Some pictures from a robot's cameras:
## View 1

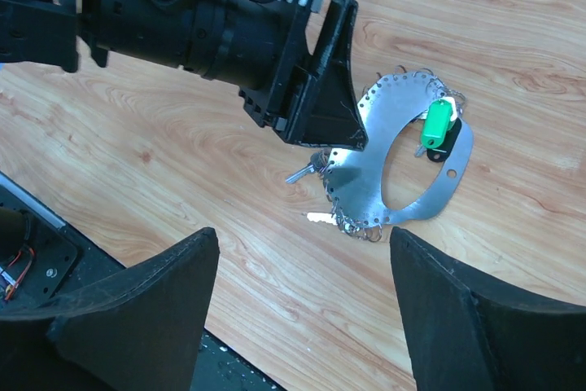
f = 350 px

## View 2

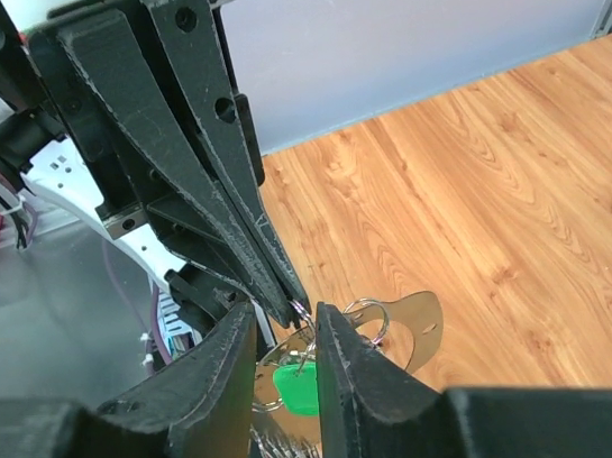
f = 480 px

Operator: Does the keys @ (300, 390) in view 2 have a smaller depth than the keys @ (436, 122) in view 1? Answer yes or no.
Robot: Yes.
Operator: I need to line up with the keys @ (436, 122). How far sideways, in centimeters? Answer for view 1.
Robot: Right by 13.0 cm.
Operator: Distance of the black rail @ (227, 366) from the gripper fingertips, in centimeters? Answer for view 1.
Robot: 23.3 cm.
